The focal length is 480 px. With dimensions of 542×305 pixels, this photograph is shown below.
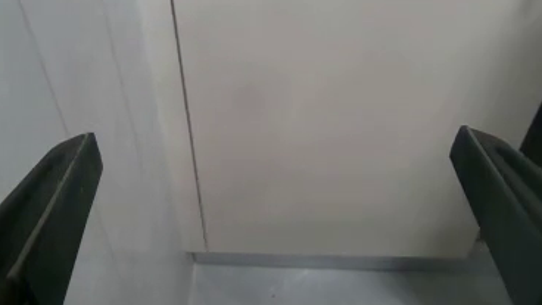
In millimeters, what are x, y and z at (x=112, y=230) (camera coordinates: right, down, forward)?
(-141, 69, 416)

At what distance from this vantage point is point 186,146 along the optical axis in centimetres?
58.5

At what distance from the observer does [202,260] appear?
83.7 cm

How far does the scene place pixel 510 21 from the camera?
1.584 feet

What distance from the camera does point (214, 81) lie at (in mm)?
527

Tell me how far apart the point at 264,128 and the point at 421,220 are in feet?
0.976

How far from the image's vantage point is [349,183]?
2.126 feet

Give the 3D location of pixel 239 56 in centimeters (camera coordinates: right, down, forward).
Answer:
(-3.4, -10.1, 50.7)

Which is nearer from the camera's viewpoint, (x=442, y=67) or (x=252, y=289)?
(x=442, y=67)

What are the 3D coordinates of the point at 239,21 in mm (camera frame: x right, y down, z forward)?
(-32, -130, 479)

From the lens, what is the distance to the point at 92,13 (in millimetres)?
363

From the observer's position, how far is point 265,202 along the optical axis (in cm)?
66.2

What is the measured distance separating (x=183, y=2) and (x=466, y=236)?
549 millimetres

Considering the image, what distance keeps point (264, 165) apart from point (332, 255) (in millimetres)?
228

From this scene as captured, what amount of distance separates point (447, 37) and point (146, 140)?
1.075ft

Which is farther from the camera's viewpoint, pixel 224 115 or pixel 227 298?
pixel 227 298

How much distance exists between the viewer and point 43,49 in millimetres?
293

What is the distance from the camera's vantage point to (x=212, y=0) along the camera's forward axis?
1.521 ft

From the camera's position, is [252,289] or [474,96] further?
[252,289]

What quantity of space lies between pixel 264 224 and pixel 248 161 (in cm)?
12.8

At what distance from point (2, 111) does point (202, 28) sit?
0.265 meters
